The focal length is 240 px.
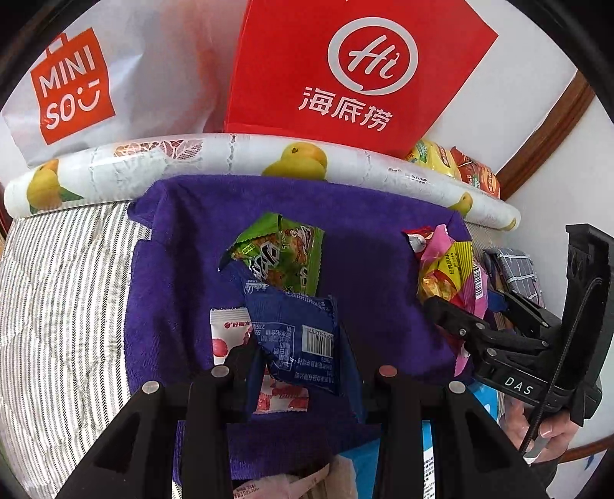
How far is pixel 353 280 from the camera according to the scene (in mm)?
206

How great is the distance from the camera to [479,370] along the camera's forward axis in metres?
0.098

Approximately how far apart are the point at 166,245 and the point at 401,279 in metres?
0.212

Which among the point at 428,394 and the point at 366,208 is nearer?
the point at 428,394

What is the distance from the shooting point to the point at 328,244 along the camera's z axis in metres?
0.213

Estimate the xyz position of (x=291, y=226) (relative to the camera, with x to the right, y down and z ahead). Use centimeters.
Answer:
(-0.8, -2.8, 16.1)

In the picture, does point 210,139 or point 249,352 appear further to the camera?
point 210,139

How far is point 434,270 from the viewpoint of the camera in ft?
0.550

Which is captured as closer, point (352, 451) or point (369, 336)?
point (352, 451)

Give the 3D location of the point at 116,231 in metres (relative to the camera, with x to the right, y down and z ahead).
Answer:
(-0.167, -0.032, 0.160)

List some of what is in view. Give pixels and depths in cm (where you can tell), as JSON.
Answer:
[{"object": "white-and-red strawberry sachet", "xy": [226, 334], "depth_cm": 13.4}, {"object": "purple terry towel", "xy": [180, 276], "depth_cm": 14.2}, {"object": "green biscuit packet", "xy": [281, 255], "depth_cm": 14.1}, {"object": "flat dark-blue foil snack packet", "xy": [295, 337], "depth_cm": 9.4}, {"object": "white plastic bag", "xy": [76, 85]}]

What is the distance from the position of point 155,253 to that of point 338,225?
16.3 centimetres

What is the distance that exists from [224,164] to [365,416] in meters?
0.182

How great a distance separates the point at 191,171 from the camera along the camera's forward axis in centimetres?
15.8

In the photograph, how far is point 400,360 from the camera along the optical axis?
0.610ft

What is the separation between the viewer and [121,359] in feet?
0.403

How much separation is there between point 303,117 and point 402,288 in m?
0.195

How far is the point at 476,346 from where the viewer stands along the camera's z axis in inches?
4.30
